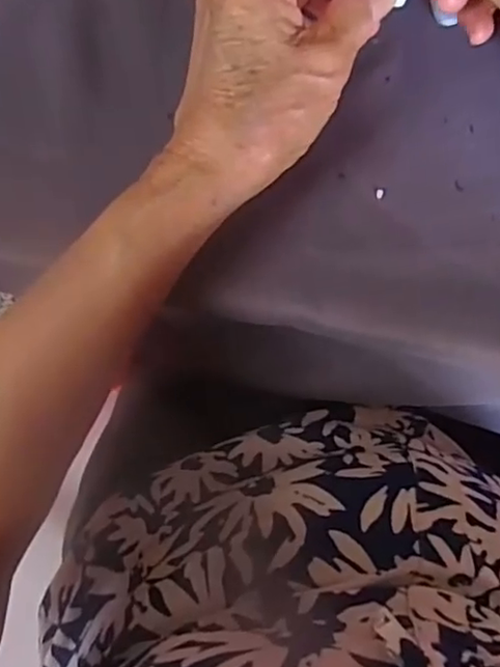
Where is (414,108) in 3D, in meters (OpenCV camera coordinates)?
(0.080, -0.109, 0.306)

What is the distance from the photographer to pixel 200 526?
0.32 m

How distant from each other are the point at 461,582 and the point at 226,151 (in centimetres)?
20.6

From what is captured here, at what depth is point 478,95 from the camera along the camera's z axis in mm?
307

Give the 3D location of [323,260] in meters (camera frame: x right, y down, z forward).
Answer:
(0.035, -0.035, 0.304)

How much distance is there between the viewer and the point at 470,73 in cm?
30.6

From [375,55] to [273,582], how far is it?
248 millimetres

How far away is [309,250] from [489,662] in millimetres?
181

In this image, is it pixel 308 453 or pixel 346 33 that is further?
pixel 308 453

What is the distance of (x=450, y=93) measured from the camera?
0.31 m

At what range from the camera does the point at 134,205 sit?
0.25m

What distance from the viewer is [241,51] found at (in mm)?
236

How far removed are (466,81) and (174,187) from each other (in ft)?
0.53

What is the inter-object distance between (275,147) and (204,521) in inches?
7.24

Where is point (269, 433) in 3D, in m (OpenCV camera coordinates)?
(0.011, 0.055, 0.358)

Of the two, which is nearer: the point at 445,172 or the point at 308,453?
the point at 445,172

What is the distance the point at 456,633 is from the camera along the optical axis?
248 mm

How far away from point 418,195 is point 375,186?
2.2cm

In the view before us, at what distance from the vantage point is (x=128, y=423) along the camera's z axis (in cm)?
41.5

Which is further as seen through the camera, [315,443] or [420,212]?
[315,443]

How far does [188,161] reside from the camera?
246 millimetres

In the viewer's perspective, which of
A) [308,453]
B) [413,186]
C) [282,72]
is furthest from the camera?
[308,453]

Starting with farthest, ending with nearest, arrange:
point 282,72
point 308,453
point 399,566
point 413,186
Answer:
point 308,453
point 413,186
point 399,566
point 282,72
